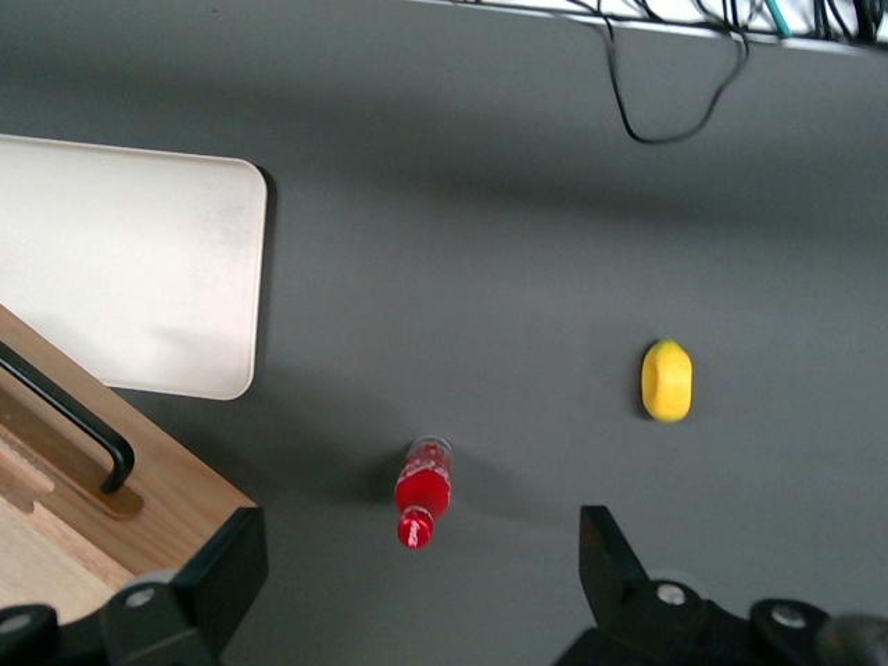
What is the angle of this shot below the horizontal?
~84 degrees

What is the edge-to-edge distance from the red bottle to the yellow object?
~21 cm

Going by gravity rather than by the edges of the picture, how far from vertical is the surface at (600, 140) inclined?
~90 degrees

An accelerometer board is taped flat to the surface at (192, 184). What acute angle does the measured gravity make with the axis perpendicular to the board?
~1 degree

